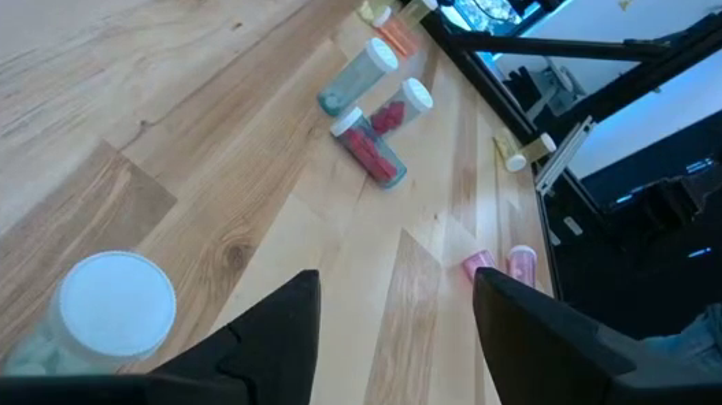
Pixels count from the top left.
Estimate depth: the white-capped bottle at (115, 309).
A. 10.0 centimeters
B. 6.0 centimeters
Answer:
A
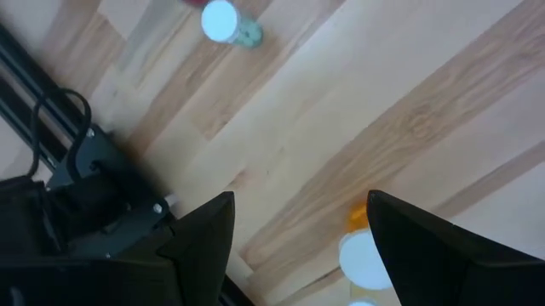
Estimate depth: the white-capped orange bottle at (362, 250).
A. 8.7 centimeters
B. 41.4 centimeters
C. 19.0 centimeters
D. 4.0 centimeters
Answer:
C
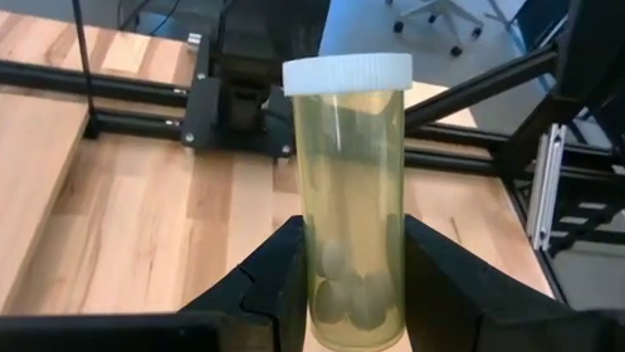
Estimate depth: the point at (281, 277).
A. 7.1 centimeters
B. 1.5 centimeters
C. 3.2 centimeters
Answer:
A
